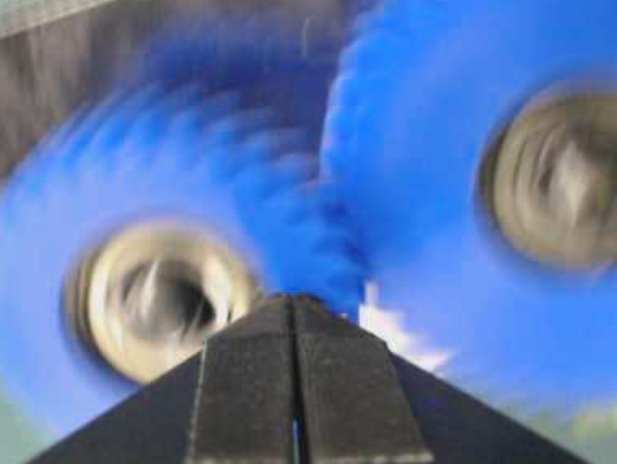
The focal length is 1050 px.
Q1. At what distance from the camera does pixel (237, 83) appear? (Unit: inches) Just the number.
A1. 8

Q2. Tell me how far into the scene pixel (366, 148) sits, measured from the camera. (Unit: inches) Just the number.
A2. 6

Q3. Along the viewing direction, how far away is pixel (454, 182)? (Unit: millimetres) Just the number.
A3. 166

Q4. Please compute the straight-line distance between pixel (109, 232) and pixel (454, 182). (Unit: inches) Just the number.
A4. 2

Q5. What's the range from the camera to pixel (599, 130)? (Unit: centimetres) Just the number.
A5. 16

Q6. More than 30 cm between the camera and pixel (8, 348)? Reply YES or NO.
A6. NO.

